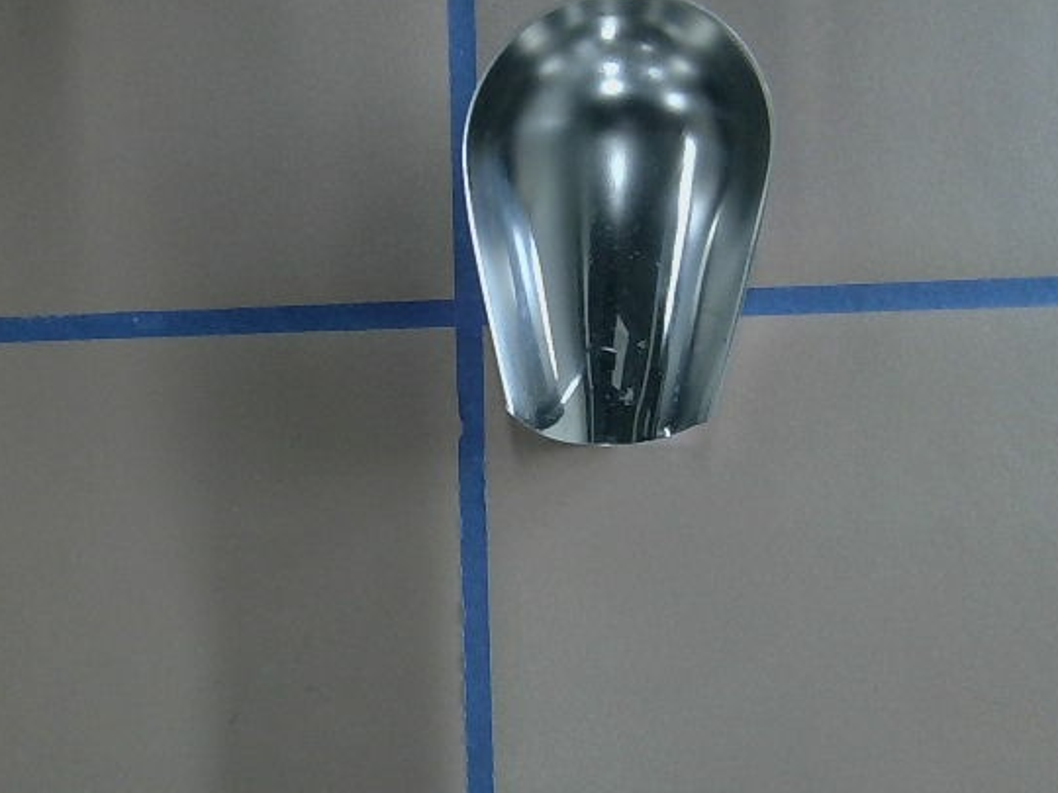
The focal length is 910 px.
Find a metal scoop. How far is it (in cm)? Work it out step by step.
Pixel: (620, 122)
Opposite edges: (467, 180), (765, 180)
Span in the image = 765 − 467 = 298 px
True span ≈ 9.5 cm
Depth = focal length × true span / span in the image = 910 × 9.5 / 298 = 29.0 cm
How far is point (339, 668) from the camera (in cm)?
33.8
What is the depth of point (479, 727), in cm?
33.3
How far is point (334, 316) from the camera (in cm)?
33.8
